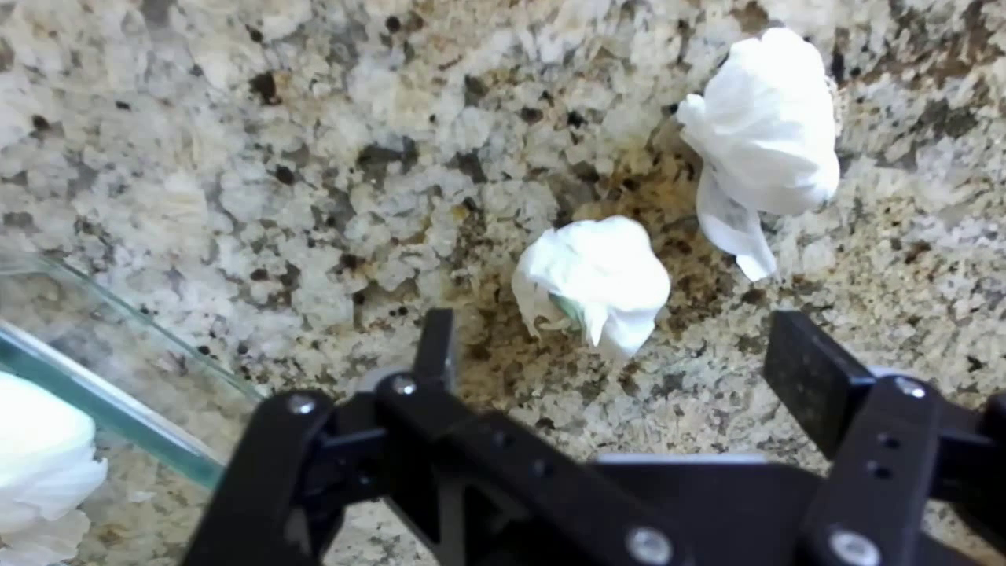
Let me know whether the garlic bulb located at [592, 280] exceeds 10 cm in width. no
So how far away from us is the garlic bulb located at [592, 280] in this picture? around 18.1 cm
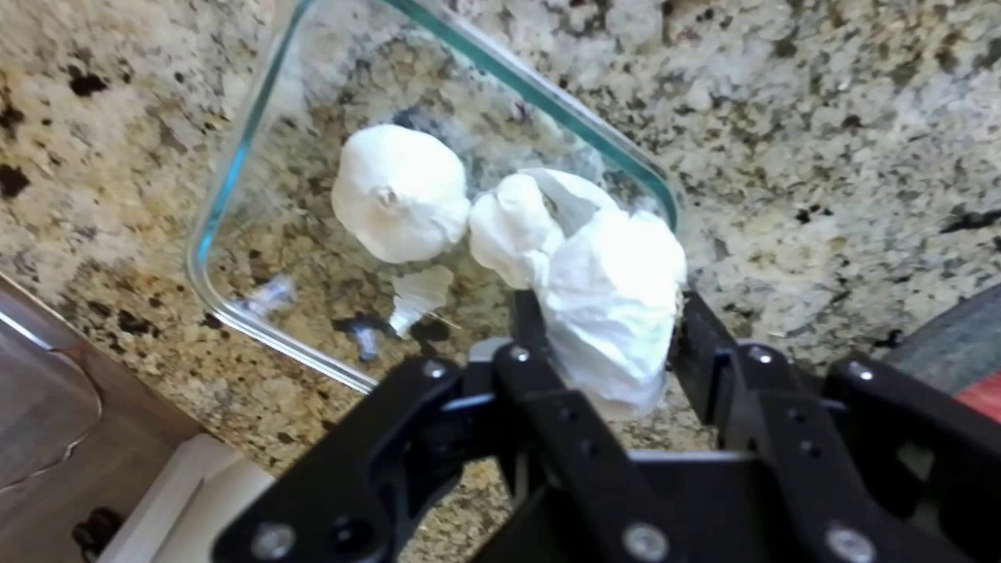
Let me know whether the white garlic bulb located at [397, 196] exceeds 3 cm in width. yes
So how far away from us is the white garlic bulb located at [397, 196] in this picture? around 22.9 cm
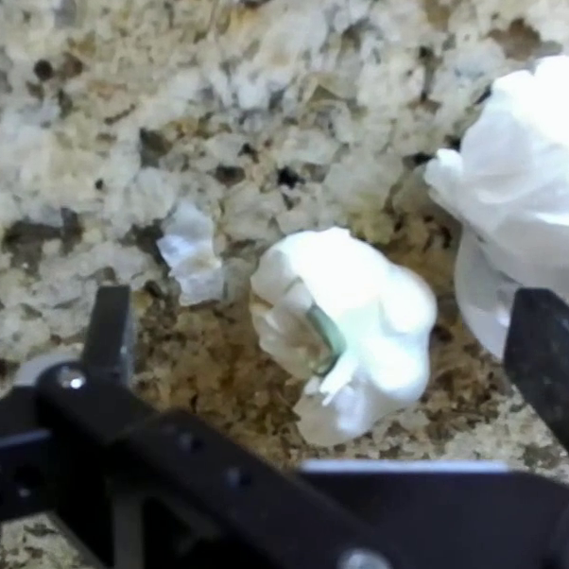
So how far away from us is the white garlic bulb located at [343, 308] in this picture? around 15.3 cm
